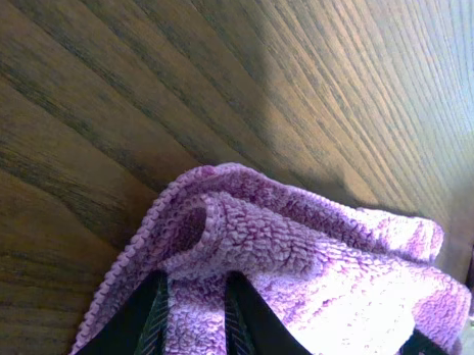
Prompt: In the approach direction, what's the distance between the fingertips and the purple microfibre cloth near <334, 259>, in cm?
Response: About 2.3 cm, forward only.

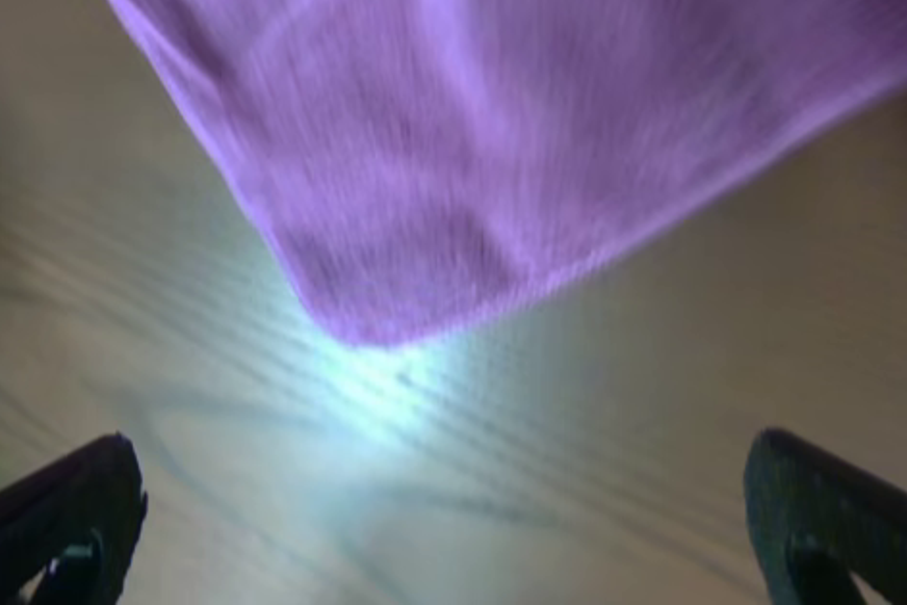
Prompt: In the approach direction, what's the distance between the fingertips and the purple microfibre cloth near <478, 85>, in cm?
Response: About 10.7 cm, forward only.

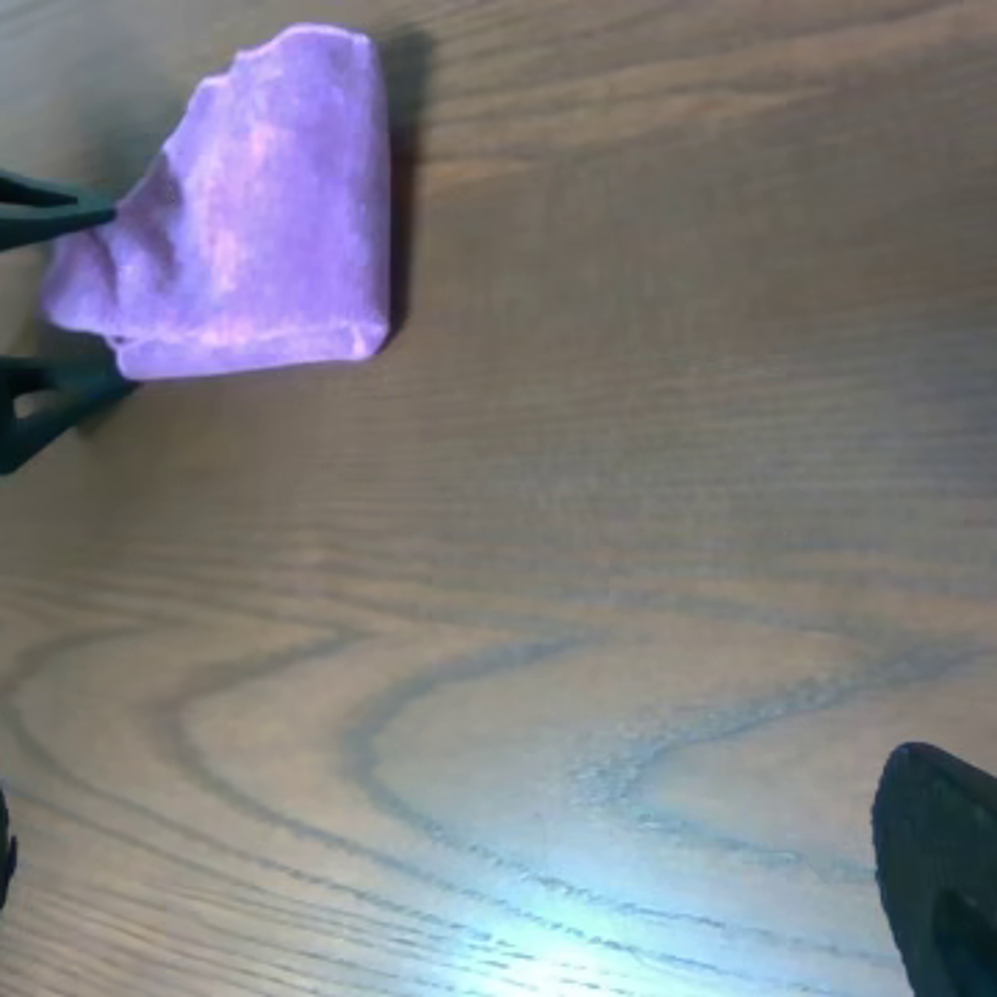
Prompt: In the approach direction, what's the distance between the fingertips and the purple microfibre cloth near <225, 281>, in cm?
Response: About 29.7 cm, forward only.

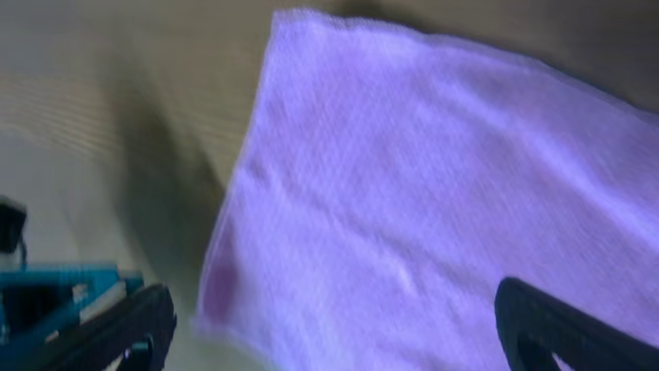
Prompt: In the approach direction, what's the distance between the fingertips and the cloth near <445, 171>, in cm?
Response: About 14.1 cm, forward only.

